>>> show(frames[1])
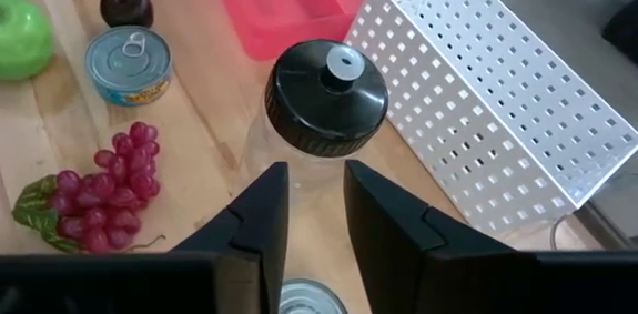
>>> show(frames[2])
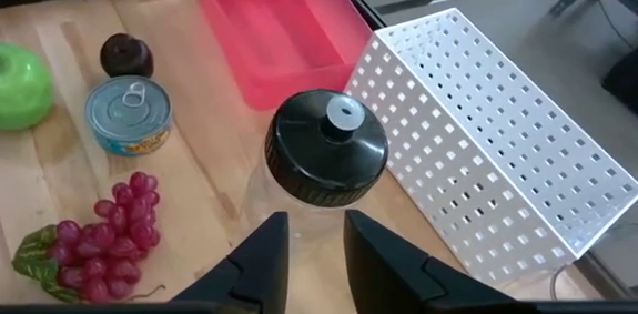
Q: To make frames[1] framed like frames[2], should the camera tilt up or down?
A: up
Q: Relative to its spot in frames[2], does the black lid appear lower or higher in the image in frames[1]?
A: higher
